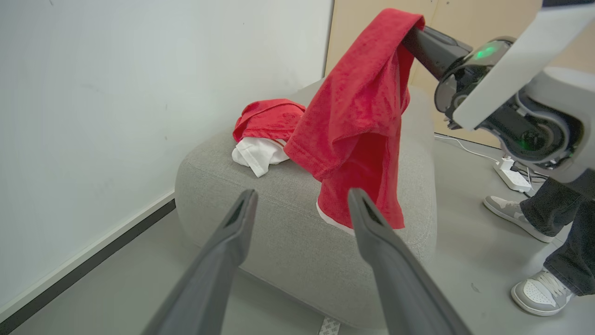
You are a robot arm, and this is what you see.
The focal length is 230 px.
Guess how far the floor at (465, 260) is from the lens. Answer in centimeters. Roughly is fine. I'd estimate 74 centimeters.
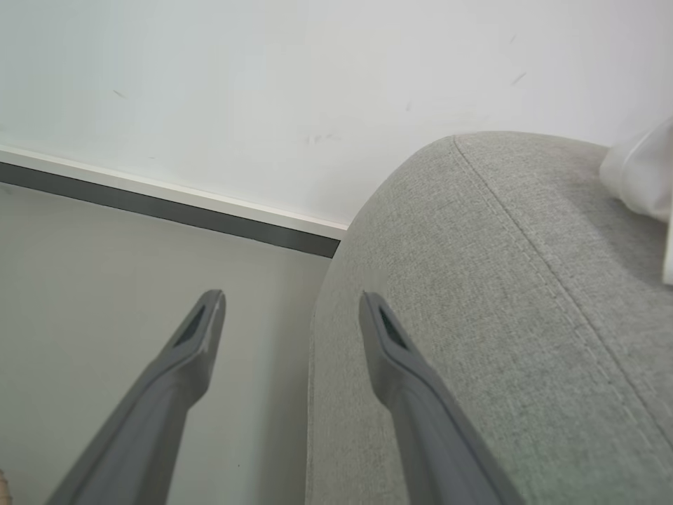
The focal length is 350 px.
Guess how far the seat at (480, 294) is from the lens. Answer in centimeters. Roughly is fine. I'd estimate 14 centimeters.
